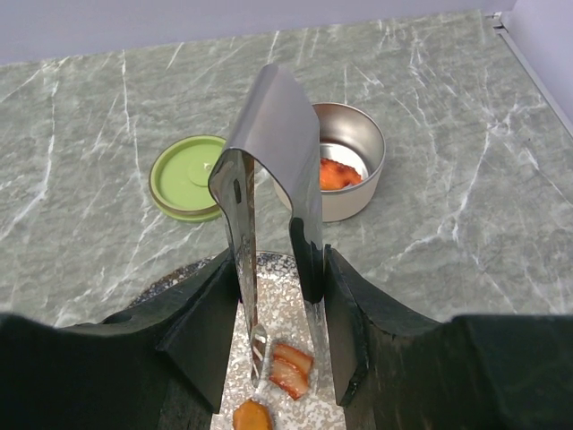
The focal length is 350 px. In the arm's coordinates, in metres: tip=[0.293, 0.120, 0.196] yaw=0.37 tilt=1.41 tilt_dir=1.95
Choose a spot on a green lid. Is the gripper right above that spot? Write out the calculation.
Green lid: pixel (180, 174)
Where the gripper would land: (303, 340)
Error right in the image ≈ -0.138 m
Error up in the image ≈ 0.182 m
Image right, in the arm's axes = (cos(yaw), sin(yaw)) = (cos(0.37), sin(0.37)) = (0.932, 0.362)
Image up, in the arm's axes = (-sin(yaw), cos(yaw)) = (-0.362, 0.932)
Move = error right × image right + error up × image up = -0.138 × (0.932, 0.362) + 0.182 × (-0.362, 0.932) = (-0.195, 0.120) m
Target = tip + move = (0.293, 0.120) + (-0.195, 0.120) = (0.098, 0.240) m
Length of the move = √((-0.195)² + 0.120²) = 0.229 m
Lined up (within 0.02 m)? 0.229 ≥ 0.02, so no
